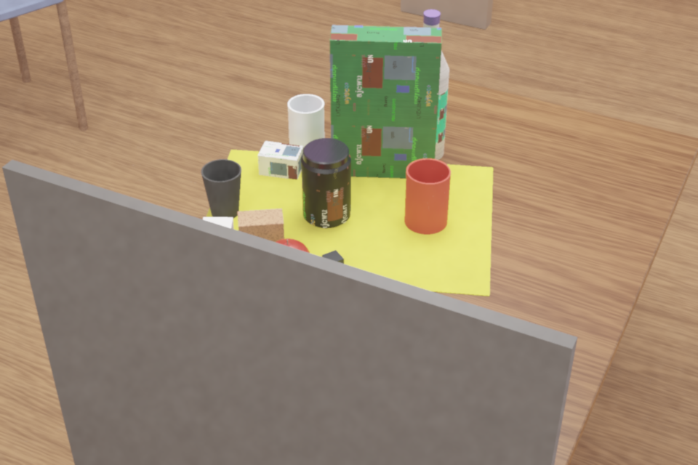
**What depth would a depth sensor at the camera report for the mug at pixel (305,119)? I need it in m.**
2.05 m

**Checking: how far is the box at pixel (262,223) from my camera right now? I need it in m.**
1.84 m

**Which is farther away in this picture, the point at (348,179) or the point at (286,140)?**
the point at (286,140)

